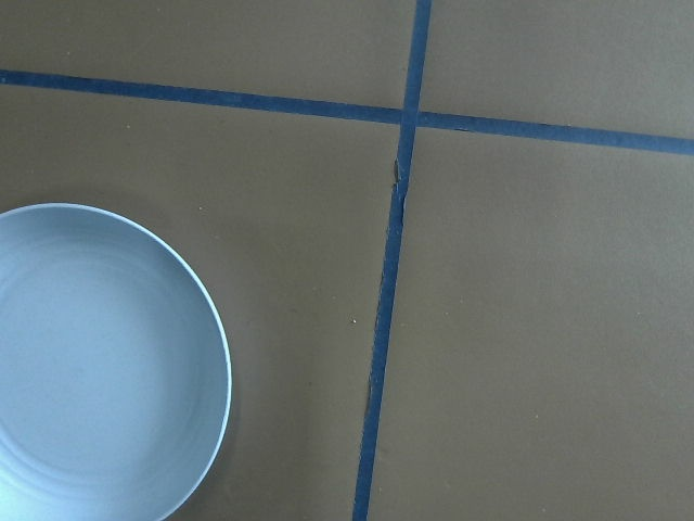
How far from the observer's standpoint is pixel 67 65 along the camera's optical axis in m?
0.341

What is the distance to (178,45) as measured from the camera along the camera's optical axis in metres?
0.337

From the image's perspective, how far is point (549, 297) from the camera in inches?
13.04

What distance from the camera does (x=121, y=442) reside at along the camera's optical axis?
342 millimetres

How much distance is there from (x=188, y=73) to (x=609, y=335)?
0.332 meters

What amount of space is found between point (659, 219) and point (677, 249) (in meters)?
0.022

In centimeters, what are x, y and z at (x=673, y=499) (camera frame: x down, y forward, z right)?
(16.2, 33.4, 21.9)

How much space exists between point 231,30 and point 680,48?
0.961 feet

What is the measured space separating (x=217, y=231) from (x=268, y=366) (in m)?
0.098

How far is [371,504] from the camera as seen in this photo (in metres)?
0.344

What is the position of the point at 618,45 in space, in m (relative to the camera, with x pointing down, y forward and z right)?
(-0.138, 0.322, 0.175)

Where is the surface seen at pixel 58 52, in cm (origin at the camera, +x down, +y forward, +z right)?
(-14.1, 34.1, -19.8)

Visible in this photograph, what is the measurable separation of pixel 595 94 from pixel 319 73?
181mm

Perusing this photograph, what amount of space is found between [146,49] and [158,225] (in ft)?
0.390

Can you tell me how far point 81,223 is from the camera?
0.326 meters

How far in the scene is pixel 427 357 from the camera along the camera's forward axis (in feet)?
1.108

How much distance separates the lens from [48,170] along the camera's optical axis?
13.55 inches

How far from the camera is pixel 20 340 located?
340 mm
